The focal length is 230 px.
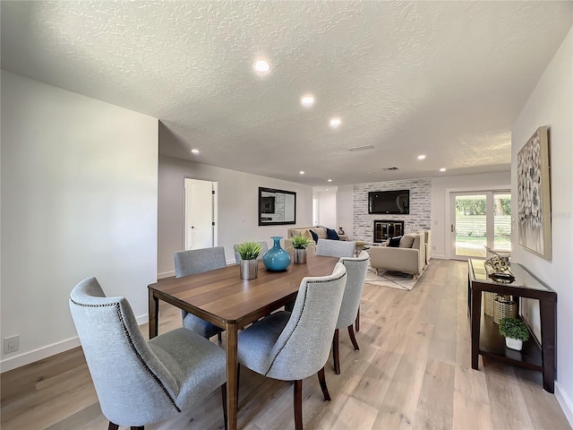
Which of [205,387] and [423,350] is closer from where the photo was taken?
[205,387]

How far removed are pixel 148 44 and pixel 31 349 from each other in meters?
2.56

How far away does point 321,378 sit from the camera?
1505mm

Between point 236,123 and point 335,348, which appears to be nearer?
point 335,348

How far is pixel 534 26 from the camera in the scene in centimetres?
131

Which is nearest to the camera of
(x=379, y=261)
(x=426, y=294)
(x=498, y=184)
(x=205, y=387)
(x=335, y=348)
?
(x=205, y=387)

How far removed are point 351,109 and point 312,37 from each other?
1076 millimetres

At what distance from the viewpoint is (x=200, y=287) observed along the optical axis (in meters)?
1.53

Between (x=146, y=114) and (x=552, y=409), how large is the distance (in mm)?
4079

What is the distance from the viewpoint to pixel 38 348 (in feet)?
6.32

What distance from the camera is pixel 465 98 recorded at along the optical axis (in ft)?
6.90

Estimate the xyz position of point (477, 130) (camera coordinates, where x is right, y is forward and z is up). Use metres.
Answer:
(2.41, 2.88, 1.07)

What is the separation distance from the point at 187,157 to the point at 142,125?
1.89m

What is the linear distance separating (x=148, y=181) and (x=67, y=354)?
174 cm

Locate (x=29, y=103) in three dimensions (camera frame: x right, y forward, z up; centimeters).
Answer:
(-208, 186, 91)

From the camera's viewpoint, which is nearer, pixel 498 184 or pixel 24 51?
pixel 24 51

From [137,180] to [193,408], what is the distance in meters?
2.14

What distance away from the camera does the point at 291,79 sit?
181 cm

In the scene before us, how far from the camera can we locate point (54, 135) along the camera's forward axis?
77.4 inches

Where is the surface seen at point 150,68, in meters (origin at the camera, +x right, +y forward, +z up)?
(-1.01, 1.70, 1.09)

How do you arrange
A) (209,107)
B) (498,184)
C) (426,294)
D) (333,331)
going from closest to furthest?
(333,331), (209,107), (426,294), (498,184)

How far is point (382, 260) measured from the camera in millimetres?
4496

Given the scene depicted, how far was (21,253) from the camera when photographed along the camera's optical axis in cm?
183
